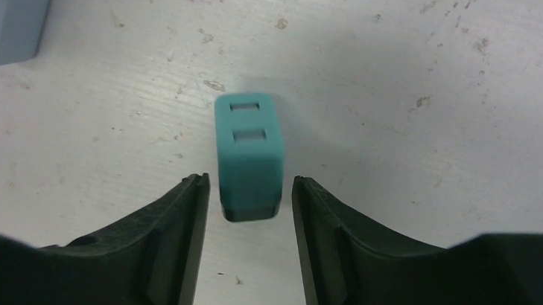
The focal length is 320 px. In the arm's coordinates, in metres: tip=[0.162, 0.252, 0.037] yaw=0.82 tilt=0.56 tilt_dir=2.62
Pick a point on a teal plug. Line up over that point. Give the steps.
Teal plug: at (250, 144)
Going straight down, the gripper lands at: (249, 179)
Error right in the image ≈ 0.004 m
Error up in the image ≈ 0.024 m
Image right, in the arm's axes = (cos(yaw), sin(yaw)) = (cos(0.82), sin(0.82)) = (0.682, 0.731)
Image up, in the arm's axes = (-sin(yaw), cos(yaw)) = (-0.731, 0.682)
Move = error right · image right + error up · image up = 0.004 · (0.682, 0.731) + 0.024 · (-0.731, 0.682) = (-0.015, 0.019) m
Target = tip + move = (0.162, 0.252) + (-0.015, 0.019) = (0.147, 0.271) m
Length of the move = √((-0.015)² + 0.019²) = 0.024 m
Already lined up (within 0.02 m)? 0.024 ≥ 0.02, so no
